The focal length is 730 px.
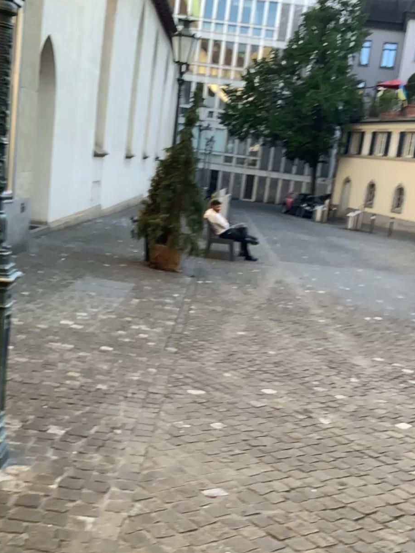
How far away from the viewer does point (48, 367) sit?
482cm

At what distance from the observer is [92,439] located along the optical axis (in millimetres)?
3628

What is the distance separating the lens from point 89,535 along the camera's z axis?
2.63 meters

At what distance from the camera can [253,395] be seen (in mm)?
4856

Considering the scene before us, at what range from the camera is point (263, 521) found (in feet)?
9.65

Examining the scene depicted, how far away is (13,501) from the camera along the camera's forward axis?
2805 mm

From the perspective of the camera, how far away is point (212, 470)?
11.3ft
